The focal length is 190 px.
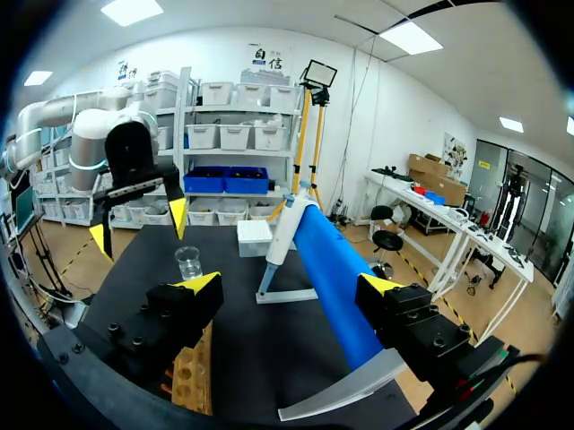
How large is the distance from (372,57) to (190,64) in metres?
2.553

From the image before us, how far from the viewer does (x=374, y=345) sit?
0.103 meters

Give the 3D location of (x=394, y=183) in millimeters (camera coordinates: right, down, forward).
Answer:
(1161, -293, 1893)

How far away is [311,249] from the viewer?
239mm

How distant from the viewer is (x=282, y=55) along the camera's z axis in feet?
5.858

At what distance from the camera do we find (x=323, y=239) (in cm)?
22.1

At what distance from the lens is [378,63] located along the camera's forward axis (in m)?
2.022

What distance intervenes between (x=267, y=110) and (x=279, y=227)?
1599 mm

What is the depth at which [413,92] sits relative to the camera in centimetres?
229.9

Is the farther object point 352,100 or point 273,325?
point 352,100

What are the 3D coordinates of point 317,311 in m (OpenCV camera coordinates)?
(0.061, 0.240, 0.396)

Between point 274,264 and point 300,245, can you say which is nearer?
point 300,245

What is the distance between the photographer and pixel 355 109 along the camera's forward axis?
7.409 ft

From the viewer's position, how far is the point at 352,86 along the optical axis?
82.91 inches

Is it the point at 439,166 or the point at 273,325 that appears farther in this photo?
the point at 439,166

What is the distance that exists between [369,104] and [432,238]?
90.51 inches

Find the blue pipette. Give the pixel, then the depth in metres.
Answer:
[327,270], 0.192 metres

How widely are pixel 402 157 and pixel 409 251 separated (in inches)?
63.02
